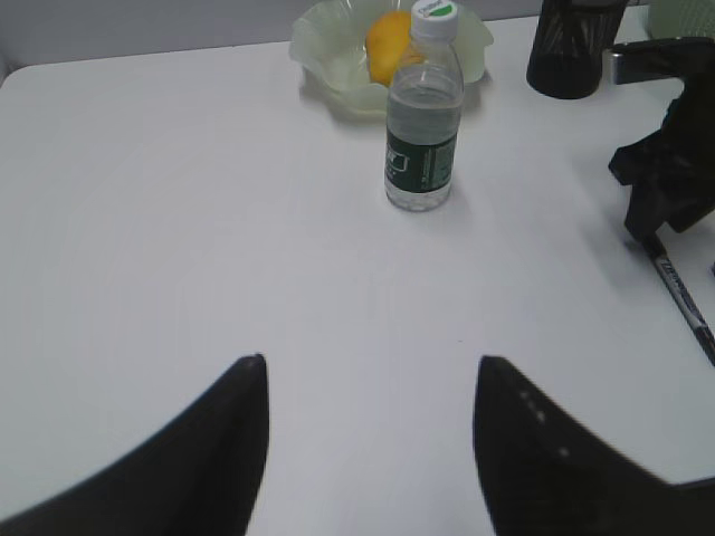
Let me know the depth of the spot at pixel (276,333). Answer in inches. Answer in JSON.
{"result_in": 15.8}
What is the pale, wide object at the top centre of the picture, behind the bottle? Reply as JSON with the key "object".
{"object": "bowl"}
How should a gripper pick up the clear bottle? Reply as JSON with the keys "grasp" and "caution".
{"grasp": "close around the sides of the body and keep it upright", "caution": "squeeze gently so the thin plastic is not crushed"}
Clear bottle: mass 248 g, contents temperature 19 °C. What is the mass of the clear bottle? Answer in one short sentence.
The clear bottle has a mass of 248 g.
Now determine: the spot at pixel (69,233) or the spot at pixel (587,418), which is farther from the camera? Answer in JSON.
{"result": "spot at pixel (69,233)"}
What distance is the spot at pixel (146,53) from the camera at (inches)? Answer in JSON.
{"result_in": 25.9}
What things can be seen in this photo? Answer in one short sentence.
A clear bottle, a pale bowl with a yellow-orange item in it, a dark cup-like container, a black object with a thin dark stick-like part, part of a green object and two dark gripper fingers are in view on a white table.
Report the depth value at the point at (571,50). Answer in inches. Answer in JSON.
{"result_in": 21.8}
